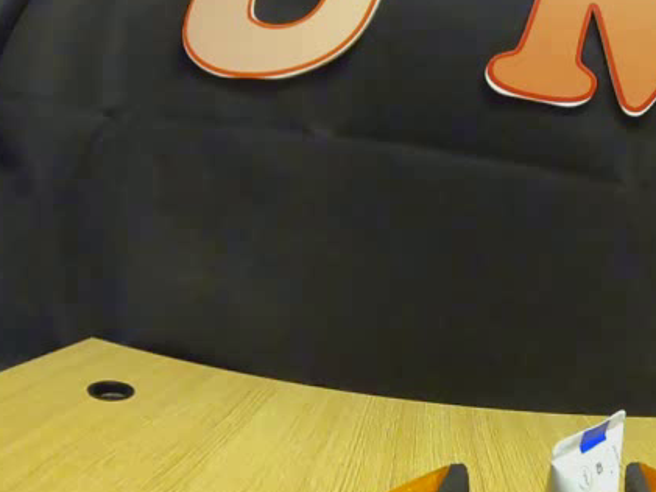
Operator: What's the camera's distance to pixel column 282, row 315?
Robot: about 63.0 centimetres
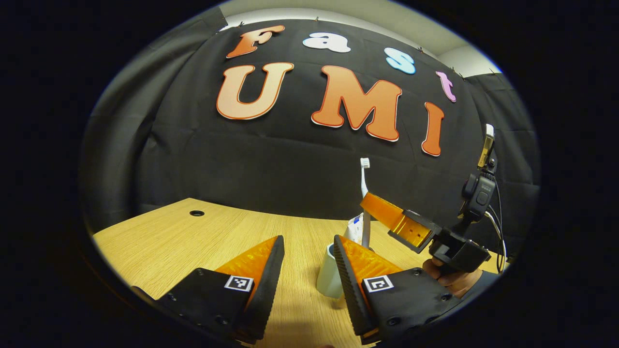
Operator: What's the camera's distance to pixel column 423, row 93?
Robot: about 58.5 centimetres
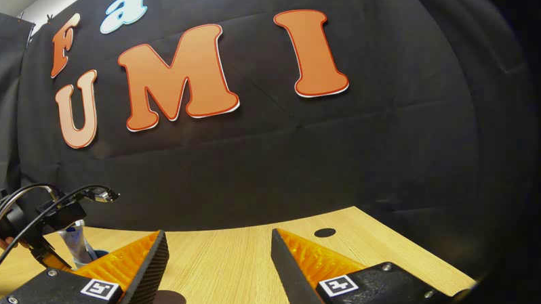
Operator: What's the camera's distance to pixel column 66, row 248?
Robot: about 37.1 centimetres
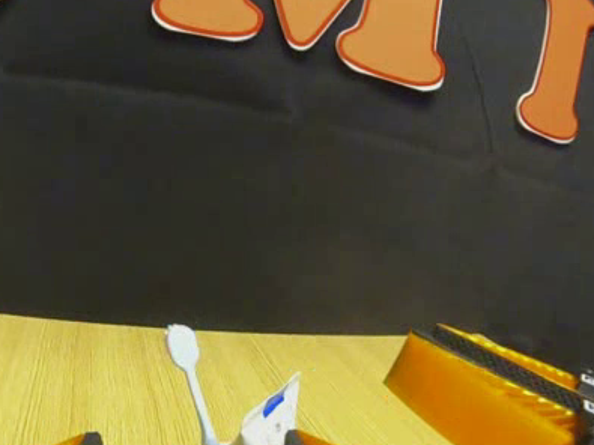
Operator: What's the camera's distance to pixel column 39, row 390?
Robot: about 38.5 centimetres
